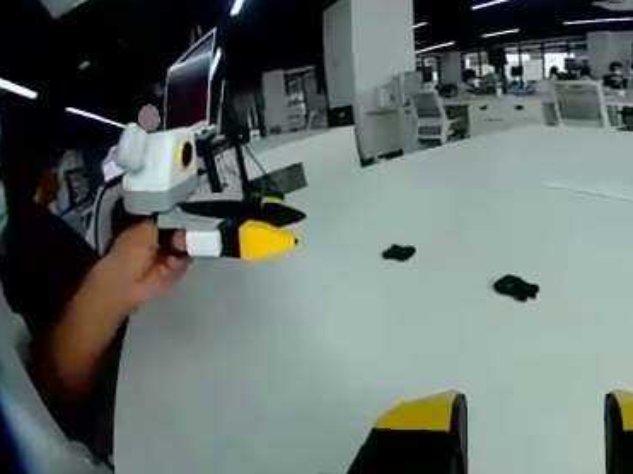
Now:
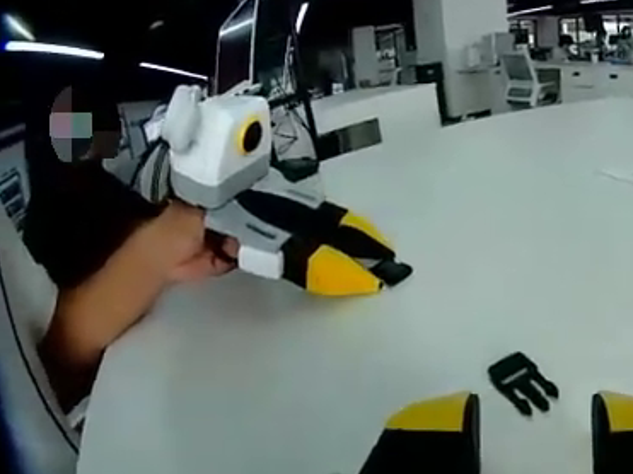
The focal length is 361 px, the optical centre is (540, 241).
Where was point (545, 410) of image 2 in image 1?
[534, 300]
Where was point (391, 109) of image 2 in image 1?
[312, 154]
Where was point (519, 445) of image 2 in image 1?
[526, 318]
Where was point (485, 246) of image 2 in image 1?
[462, 234]
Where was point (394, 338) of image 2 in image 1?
[422, 288]
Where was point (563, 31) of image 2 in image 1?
[466, 66]
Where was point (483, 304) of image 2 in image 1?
[475, 262]
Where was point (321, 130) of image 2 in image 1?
[251, 175]
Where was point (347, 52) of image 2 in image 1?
[257, 97]
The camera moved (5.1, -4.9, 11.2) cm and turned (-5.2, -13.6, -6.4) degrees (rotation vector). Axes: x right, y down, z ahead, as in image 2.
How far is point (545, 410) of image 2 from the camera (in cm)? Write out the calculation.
In image 1: (534, 300)
Lens distortion: too large to triangulate
Depth by eye ≈ 13.9 cm
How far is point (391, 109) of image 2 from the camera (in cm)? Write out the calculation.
In image 1: (312, 154)
Lens distortion: too large to triangulate
Depth by eye ≈ 186.4 cm
